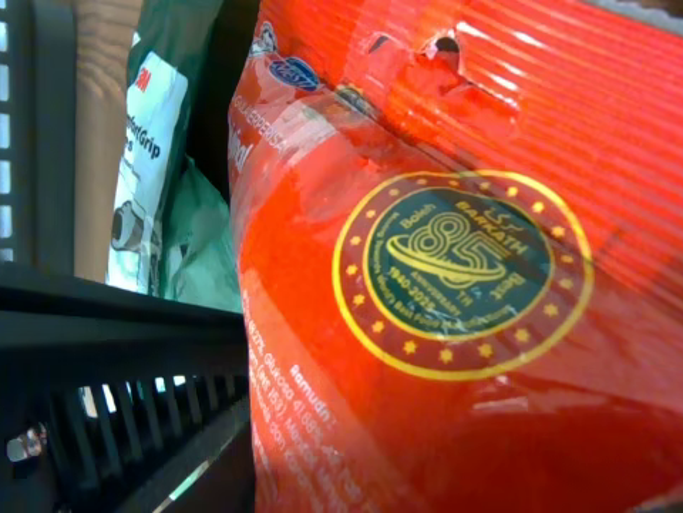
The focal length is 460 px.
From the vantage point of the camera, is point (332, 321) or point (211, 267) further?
point (211, 267)

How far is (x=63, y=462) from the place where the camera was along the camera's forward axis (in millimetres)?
93

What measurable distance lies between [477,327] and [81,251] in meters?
0.418

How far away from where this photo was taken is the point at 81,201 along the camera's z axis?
39.8 centimetres

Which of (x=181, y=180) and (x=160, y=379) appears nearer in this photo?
(x=160, y=379)

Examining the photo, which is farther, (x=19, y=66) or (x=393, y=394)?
(x=19, y=66)

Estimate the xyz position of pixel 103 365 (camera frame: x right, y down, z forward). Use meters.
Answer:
(-0.048, 0.022, 0.095)

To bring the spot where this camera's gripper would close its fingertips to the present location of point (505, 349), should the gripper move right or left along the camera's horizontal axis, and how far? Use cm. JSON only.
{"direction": "right", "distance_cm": 1.8}

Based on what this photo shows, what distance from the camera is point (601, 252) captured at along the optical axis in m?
0.071

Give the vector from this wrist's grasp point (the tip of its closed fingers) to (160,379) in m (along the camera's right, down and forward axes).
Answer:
(-0.045, -0.007, 0.010)

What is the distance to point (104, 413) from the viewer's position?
97 millimetres

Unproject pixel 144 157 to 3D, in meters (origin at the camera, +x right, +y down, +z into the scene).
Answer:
(-0.068, -0.034, 0.163)

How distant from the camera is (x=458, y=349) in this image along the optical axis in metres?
0.064

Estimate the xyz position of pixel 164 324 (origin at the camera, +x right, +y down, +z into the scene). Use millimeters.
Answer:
(-41, 16, 110)

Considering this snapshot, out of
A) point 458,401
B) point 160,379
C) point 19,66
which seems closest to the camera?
point 458,401

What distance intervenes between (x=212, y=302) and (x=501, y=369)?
4.17 inches

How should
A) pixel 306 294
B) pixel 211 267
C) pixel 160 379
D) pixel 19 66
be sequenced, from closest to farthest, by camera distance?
pixel 306 294
pixel 160 379
pixel 211 267
pixel 19 66

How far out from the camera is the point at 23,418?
0.287 ft

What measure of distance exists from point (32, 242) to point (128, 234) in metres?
0.296

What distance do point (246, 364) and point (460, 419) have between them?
64 millimetres

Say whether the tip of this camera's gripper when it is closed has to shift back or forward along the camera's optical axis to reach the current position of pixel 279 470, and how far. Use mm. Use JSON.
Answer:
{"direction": "back", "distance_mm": 19}

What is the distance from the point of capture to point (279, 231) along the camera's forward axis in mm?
95

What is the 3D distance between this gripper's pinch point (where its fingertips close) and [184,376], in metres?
0.043

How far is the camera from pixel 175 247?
0.163m

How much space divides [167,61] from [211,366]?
4.50 inches

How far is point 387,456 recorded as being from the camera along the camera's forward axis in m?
0.064

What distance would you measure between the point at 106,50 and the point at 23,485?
30.9cm
